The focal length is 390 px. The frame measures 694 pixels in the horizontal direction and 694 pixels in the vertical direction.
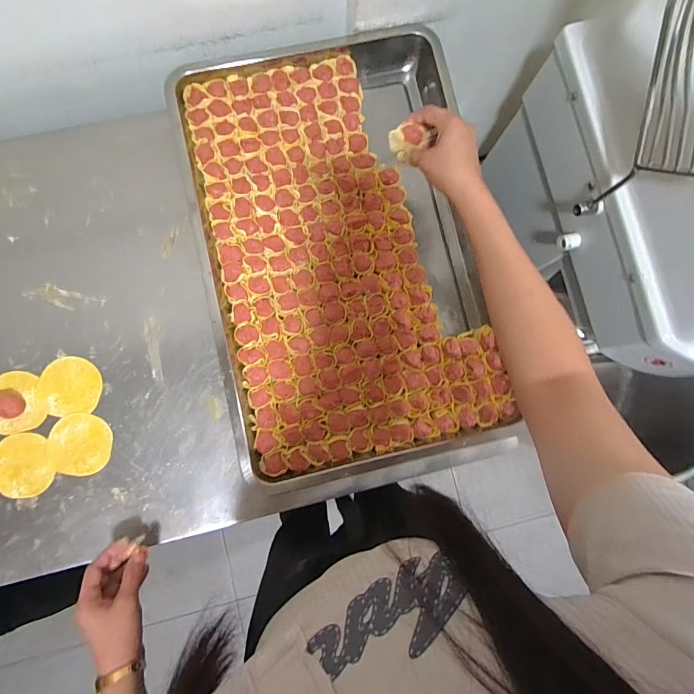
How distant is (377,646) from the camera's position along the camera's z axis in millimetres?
211

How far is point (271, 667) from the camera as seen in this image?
22.4 cm

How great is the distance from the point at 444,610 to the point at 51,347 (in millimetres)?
571

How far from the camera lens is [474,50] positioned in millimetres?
618

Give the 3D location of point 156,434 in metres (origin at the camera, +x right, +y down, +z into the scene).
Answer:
(-0.257, 0.119, 0.524)

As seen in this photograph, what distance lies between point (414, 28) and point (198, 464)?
26.54 inches

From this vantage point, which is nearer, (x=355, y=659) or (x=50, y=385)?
(x=355, y=659)

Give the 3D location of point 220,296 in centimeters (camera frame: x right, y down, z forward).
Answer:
(-16.9, -6.7, 51.5)

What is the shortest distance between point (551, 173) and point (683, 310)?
0.280 meters

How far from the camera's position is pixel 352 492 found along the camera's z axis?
512 mm

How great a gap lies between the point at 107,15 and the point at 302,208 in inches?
13.89

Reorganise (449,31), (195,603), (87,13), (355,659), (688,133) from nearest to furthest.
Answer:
(355,659) → (688,133) → (87,13) → (449,31) → (195,603)

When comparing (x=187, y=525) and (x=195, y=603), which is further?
(x=195, y=603)

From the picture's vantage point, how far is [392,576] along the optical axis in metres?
0.240

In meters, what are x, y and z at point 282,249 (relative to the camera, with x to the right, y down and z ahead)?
(-0.088, -0.133, 0.529)

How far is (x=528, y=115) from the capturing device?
25.02 inches

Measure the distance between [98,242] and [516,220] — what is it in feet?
2.301

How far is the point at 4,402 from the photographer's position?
1.648 feet

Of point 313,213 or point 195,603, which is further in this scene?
point 195,603

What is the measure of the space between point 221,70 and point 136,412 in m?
0.492

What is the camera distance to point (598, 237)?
0.554m

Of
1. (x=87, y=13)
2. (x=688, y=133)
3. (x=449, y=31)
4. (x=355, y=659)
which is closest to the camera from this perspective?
(x=355, y=659)

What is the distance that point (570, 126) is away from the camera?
0.553m
